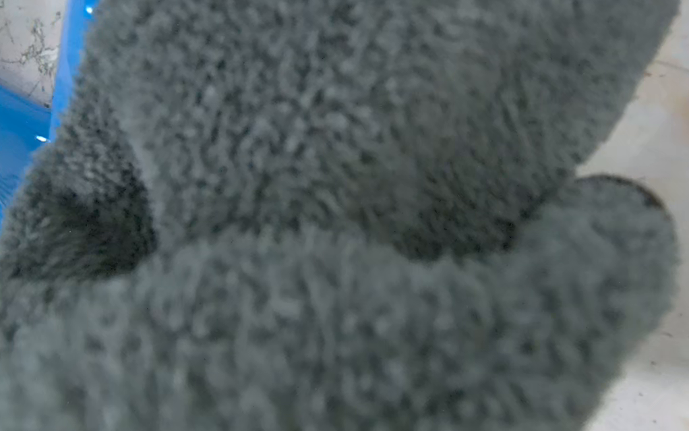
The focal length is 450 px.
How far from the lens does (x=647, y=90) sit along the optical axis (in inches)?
5.28

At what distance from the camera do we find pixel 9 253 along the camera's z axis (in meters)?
0.064

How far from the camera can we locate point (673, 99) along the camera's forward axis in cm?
13.2

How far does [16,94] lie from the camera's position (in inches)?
9.29

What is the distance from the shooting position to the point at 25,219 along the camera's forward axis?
65 mm

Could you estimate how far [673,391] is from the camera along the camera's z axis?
13.5cm

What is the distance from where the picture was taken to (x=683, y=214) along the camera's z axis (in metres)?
0.132

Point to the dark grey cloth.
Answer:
(330, 253)
